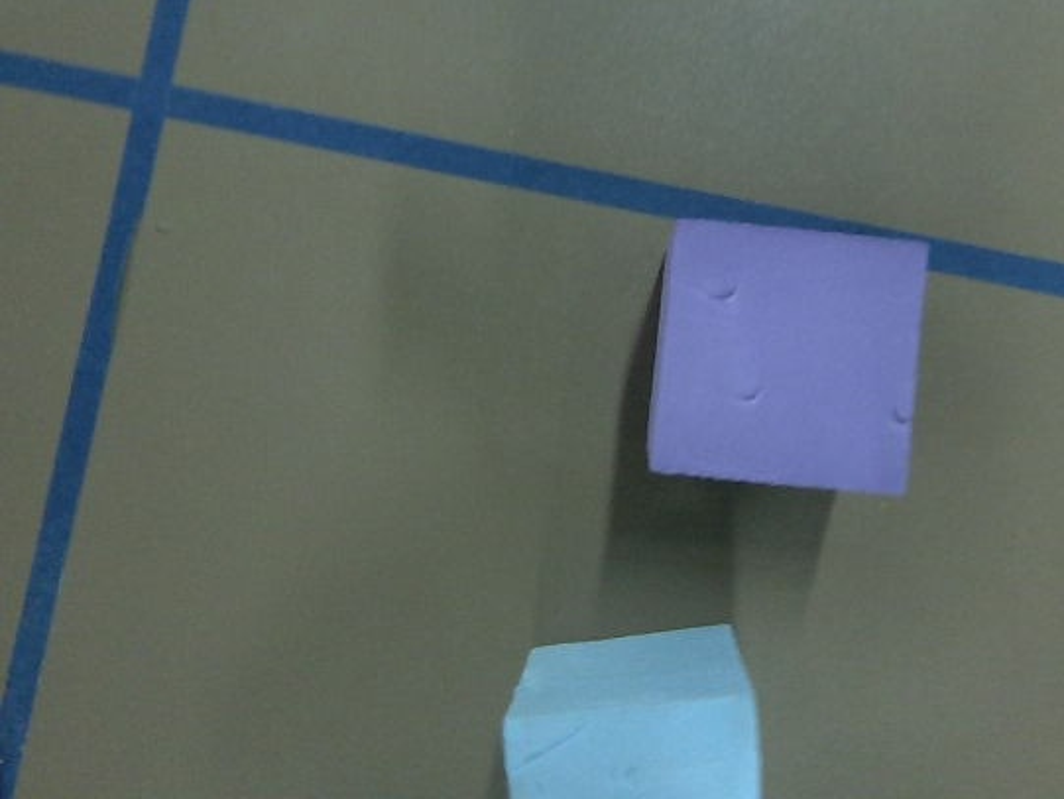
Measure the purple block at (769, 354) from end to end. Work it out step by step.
Actual size ≈ 6.1 cm
Opposite edges: (659, 344), (915, 369)
Apparent size = sqrt((915 - 659)^2 + (369 - 344)^2) = 257 px
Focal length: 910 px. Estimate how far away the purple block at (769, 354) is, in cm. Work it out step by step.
Distance from the camera = focal length * actual size / apparent size = 910 * 6.1 / 257 = 21.6 cm
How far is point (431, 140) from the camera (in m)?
0.272
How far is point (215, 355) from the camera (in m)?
0.271
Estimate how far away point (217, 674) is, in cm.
26.9
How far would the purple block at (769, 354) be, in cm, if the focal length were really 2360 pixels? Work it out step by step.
Distance from the camera = focal length * actual size / apparent size = 2360 * 6.1 / 257 = 56.0 cm
